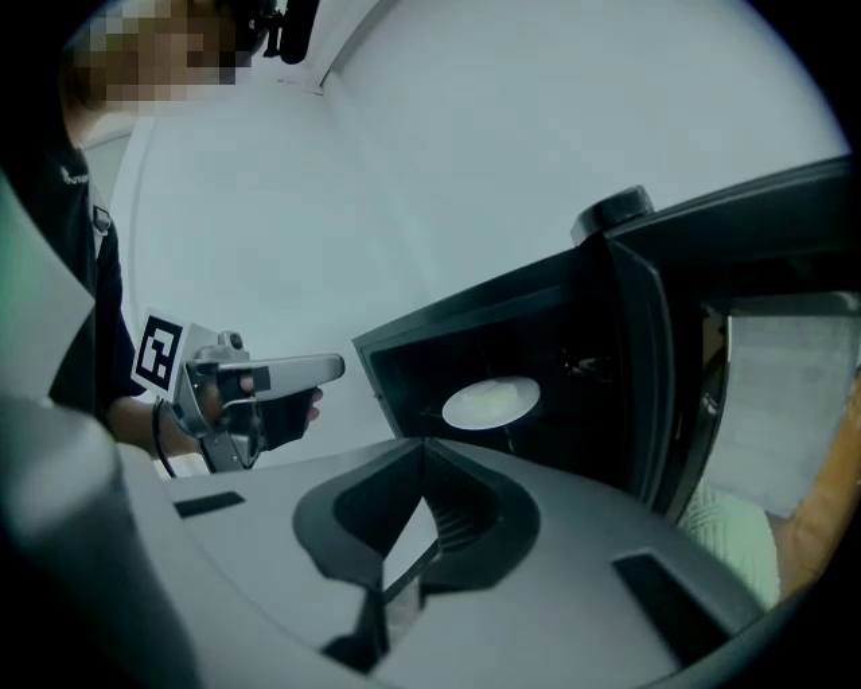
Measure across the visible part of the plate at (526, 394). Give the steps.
Actual size ≈ 14.5 cm
Edges: (443, 414), (539, 393)
Size in the image = √((539 - 443)² + (414 - 393)²) = 98 px
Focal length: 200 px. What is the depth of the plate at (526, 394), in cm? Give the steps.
Distance from the camera = focal length × actual size / size in the image = 200 × 14.5 / 98 = 29.6 cm
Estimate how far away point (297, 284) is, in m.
0.589
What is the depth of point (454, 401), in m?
0.336
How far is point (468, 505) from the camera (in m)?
0.072
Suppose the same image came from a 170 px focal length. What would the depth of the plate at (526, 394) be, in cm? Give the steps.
Distance from the camera = focal length × actual size / size in the image = 170 × 14.5 / 98 = 25.2 cm
